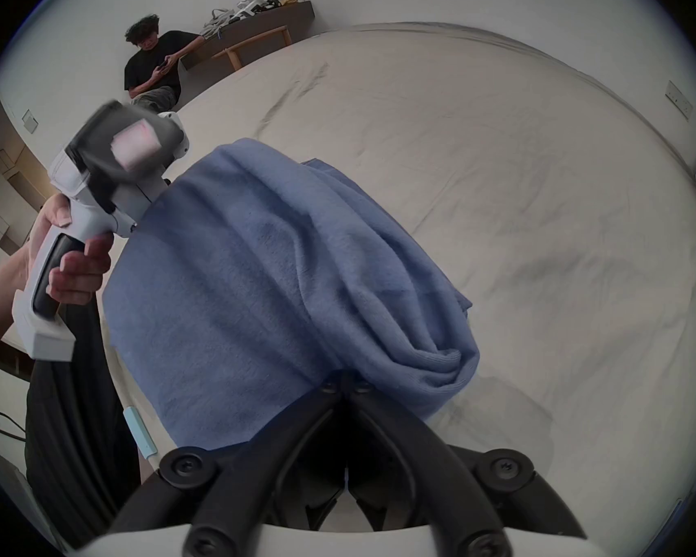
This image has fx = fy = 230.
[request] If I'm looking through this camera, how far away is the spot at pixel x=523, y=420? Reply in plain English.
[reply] The image puts the spot at pixel x=523, y=420 at a depth of 8.8 centimetres.
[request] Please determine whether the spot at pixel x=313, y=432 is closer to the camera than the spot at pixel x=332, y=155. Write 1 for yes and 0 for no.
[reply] 1
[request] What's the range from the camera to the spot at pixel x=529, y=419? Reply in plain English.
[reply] By my estimate, the spot at pixel x=529, y=419 is 8.7 centimetres from the camera.
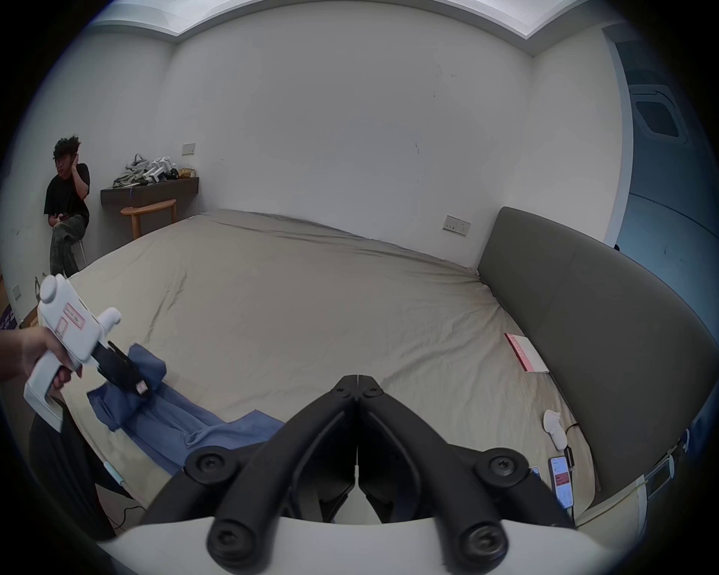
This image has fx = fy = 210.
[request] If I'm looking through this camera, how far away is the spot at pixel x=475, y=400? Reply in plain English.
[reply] The image puts the spot at pixel x=475, y=400 at a depth of 43.1 centimetres.
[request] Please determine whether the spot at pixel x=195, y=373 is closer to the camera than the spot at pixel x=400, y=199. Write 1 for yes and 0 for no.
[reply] 1
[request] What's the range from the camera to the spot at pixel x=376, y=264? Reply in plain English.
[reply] By my estimate, the spot at pixel x=376, y=264 is 102.8 centimetres from the camera.
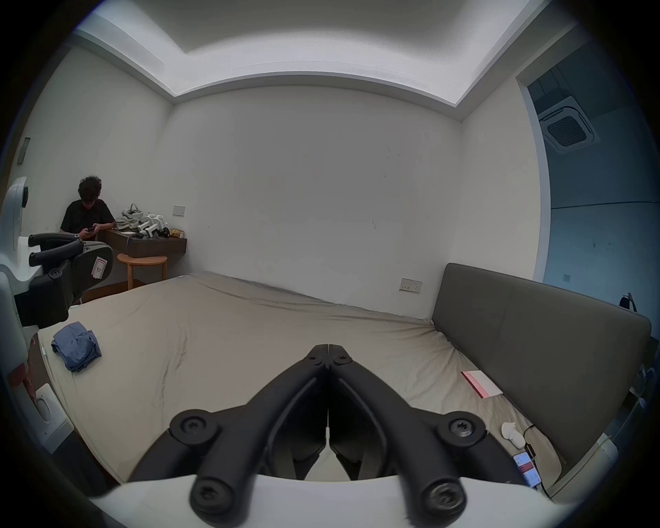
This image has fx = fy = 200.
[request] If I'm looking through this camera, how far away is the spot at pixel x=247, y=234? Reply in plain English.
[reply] The image puts the spot at pixel x=247, y=234 at a depth of 147.4 centimetres.
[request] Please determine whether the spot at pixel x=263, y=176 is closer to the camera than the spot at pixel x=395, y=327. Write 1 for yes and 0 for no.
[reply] 0
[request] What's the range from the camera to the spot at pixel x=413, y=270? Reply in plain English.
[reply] By my estimate, the spot at pixel x=413, y=270 is 142.5 centimetres from the camera.
